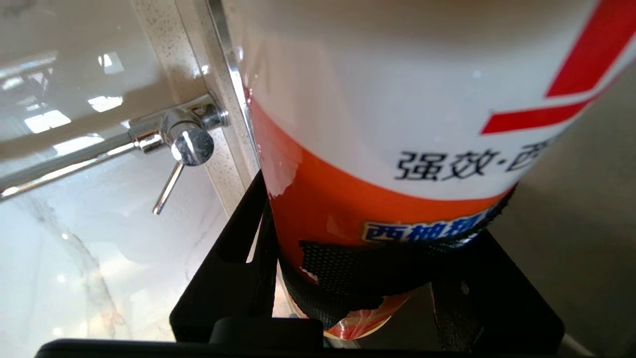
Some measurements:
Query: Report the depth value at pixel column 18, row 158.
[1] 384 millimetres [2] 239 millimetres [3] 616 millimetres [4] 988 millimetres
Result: [1]
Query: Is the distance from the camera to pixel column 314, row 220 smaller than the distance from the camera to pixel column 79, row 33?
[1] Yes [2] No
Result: [1]
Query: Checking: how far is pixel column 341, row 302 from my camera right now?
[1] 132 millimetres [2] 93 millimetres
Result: [2]
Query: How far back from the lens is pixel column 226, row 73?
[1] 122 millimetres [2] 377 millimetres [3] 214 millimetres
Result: [2]
